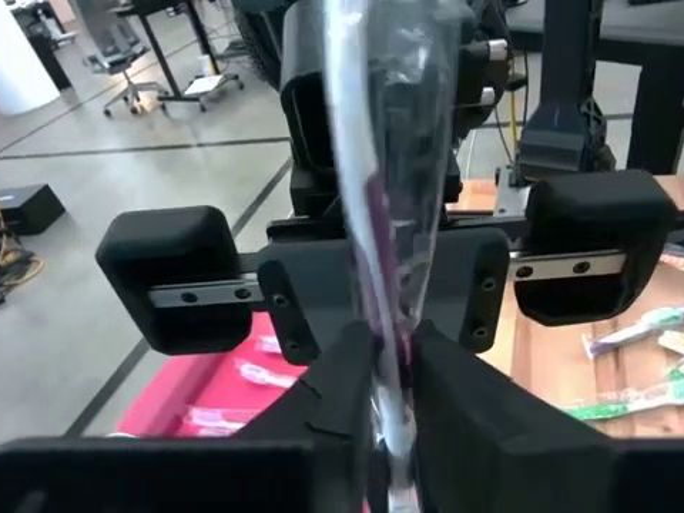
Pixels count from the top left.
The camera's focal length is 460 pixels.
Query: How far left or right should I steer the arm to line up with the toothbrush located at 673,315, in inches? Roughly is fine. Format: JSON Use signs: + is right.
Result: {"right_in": 12}
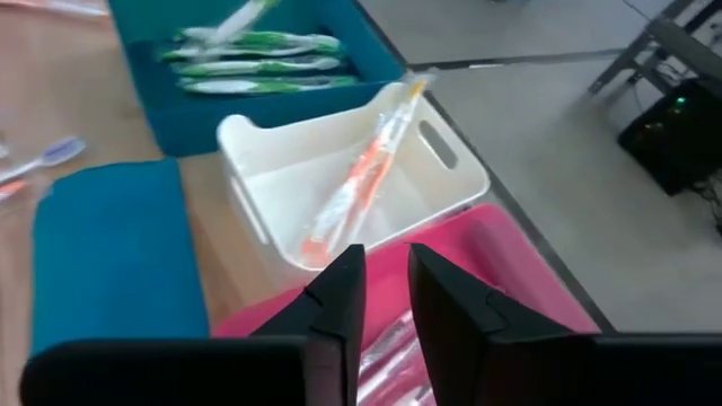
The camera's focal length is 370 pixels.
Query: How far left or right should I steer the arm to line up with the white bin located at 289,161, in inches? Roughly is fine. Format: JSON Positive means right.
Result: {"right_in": -3}
